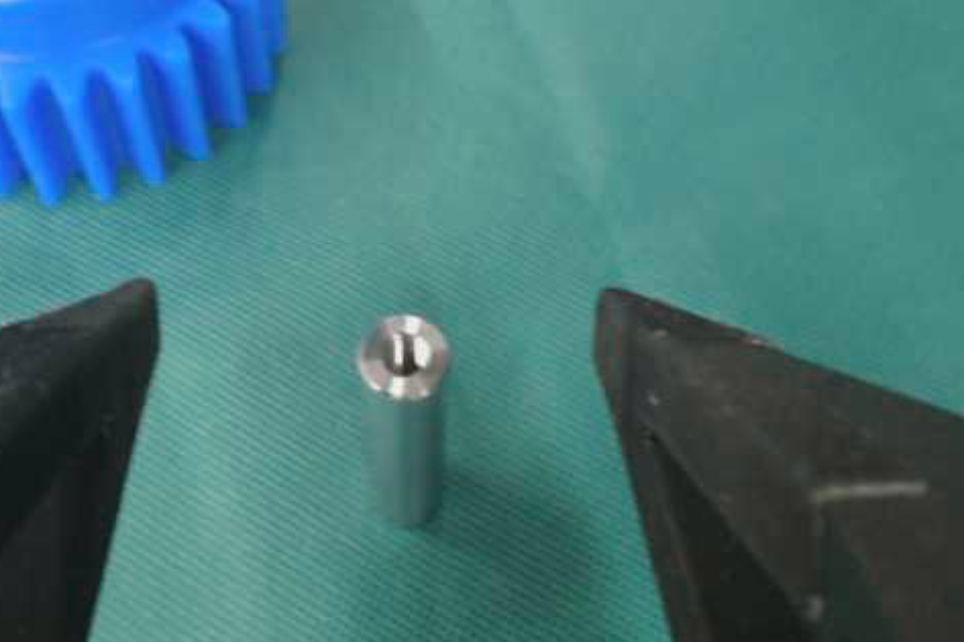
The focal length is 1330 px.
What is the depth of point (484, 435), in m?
0.213
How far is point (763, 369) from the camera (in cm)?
11.9
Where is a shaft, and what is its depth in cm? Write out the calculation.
Location: (406, 416)
Endpoints: (367, 421), (445, 421)
Size in the image = 445 - 367 = 78 px
True size: about 1.0 cm
Depth = focal length * true size / size in the image = 1330 * 1.0 / 78 = 17.1 cm
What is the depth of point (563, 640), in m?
0.196
